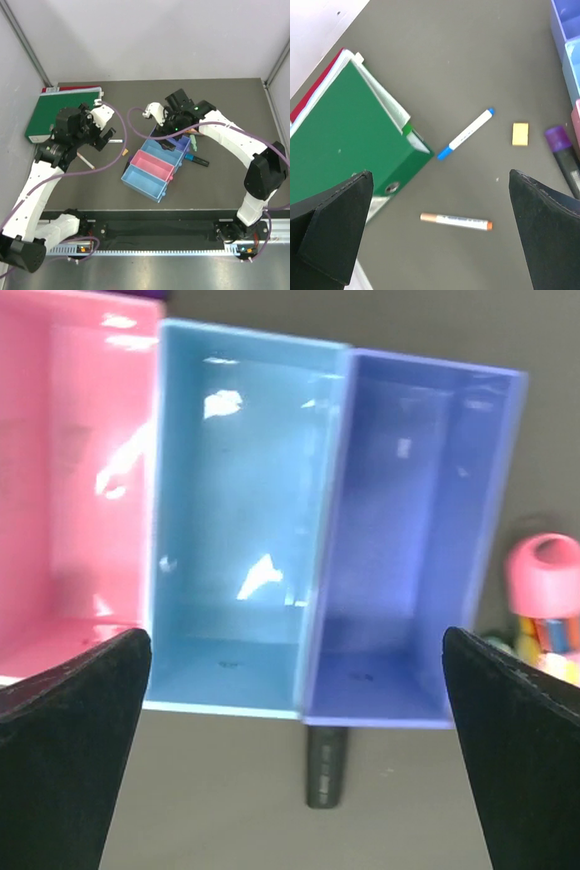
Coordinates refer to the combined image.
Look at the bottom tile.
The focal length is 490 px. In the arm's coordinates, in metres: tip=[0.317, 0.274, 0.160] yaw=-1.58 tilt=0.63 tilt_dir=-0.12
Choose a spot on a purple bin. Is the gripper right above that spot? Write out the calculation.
Purple bin: pixel (414, 531)
Spot straight below the gripper: (277, 546)
Gap right in the image ≈ 0.080 m
Gap up in the image ≈ 0.010 m
Image right, in the arm's axes = (cos(yaw), sin(yaw)) = (cos(-1.58), sin(-1.58)) = (-0.009, -1.000)
Image up, in the arm's axes = (-sin(yaw), cos(yaw)) = (1.000, -0.009)
Move = gap right × image right + gap up × image up = 0.080 × (-0.009, -1.000) + 0.010 × (1.000, -0.009) = (0.009, -0.080) m
Target = tip + move = (0.317, 0.274) + (0.009, -0.080) = (0.326, 0.194) m
Distance to move = √(0.009² + (-0.080)²) = 0.081 m
Lined up (within 0.02 m)? 0.081 ≥ 0.02, so no
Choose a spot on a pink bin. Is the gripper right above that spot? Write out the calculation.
Pink bin: pixel (57, 495)
Spot straight below the gripper: (277, 546)
Gap right in the image ≈ -0.122 m
Gap up in the image ≈ 0.029 m
Image right, in the arm's axes = (cos(yaw), sin(yaw)) = (cos(-1.58), sin(-1.58)) = (-0.009, -1.000)
Image up, in the arm's axes = (-sin(yaw), cos(yaw)) = (1.000, -0.009)
Move = gap right × image right + gap up × image up = -0.122 × (-0.009, -1.000) + 0.029 × (1.000, -0.009) = (0.030, 0.122) m
Target = tip + move = (0.317, 0.274) + (0.030, 0.122) = (0.347, 0.396) m
Distance to move = √(0.030² + 0.122²) = 0.126 m
Lined up (within 0.02 m)? 0.126 ≥ 0.02, so no
